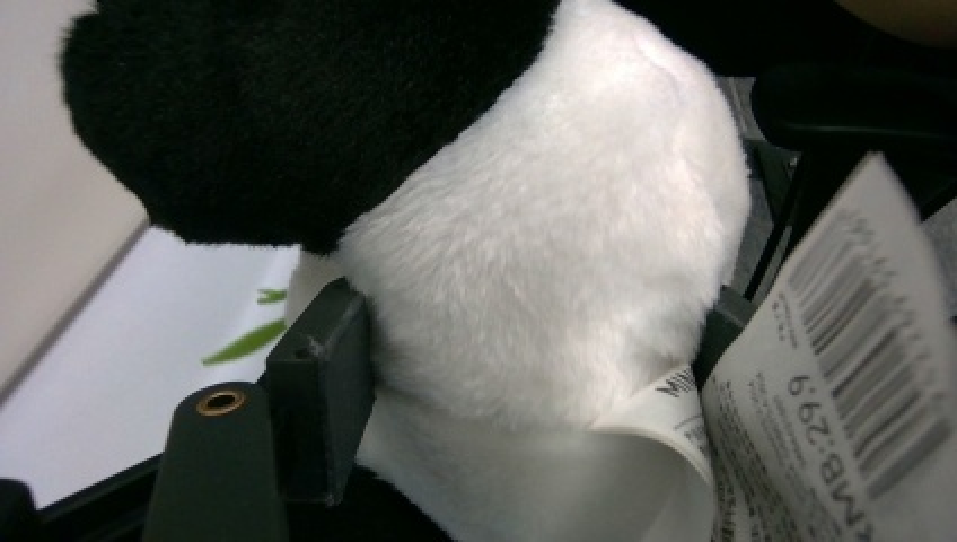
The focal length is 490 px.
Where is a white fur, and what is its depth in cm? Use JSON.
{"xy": [536, 263], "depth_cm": 8.3}
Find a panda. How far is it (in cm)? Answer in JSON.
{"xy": [484, 147], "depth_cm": 9.2}
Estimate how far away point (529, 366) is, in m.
0.09
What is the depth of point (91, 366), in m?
0.24
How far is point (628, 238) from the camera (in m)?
0.08
